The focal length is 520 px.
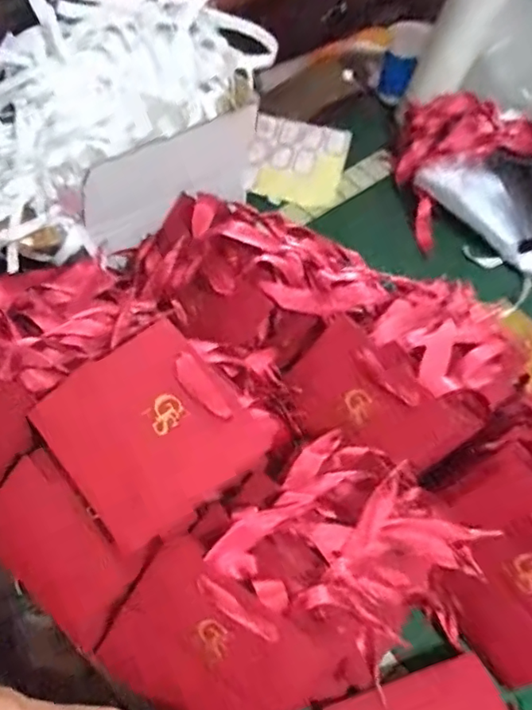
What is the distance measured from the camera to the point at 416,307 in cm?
51.5

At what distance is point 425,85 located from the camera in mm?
835

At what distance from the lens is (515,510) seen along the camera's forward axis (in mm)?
443

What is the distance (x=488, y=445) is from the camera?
0.49m

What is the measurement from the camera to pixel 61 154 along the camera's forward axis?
44.5 cm

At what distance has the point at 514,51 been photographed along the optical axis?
7.036 ft

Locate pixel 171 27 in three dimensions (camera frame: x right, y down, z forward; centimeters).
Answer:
(-10.0, -28.8, 52.0)

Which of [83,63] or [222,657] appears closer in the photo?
[222,657]

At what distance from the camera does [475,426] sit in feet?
1.64

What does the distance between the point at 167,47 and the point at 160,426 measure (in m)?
0.35

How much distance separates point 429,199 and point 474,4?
22.2 centimetres

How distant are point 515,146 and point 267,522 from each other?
668mm

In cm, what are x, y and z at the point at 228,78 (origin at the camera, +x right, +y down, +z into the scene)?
(-4.9, -24.7, 53.7)

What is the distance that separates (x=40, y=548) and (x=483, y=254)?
0.64 m

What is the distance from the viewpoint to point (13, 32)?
46.4 centimetres

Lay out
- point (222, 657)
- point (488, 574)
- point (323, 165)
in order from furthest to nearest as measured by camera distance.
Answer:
point (323, 165), point (488, 574), point (222, 657)

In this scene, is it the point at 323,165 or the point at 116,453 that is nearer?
the point at 116,453

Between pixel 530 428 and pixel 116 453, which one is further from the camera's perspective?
pixel 530 428

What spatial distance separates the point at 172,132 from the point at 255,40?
0.445 feet

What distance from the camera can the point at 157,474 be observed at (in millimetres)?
380

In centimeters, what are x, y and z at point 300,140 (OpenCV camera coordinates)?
(2.5, -28.1, 80.9)

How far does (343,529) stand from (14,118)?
46.0 cm

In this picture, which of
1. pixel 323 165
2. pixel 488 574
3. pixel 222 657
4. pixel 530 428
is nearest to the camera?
pixel 222 657
